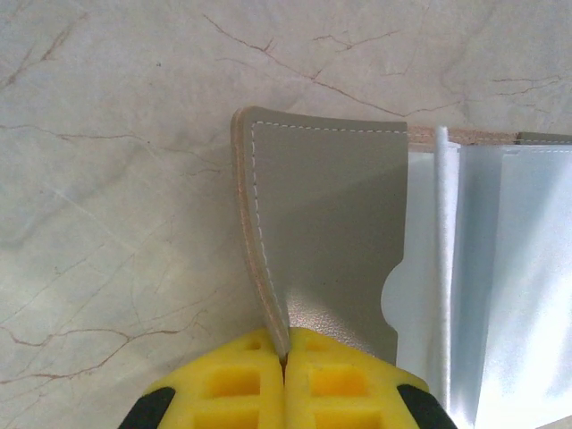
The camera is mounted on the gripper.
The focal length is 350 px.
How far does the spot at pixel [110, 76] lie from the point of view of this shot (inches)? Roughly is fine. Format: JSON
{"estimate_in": 3}
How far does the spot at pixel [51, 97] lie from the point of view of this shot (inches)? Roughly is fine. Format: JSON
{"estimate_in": 3}
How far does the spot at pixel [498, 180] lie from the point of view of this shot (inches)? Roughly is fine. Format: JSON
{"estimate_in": 4}
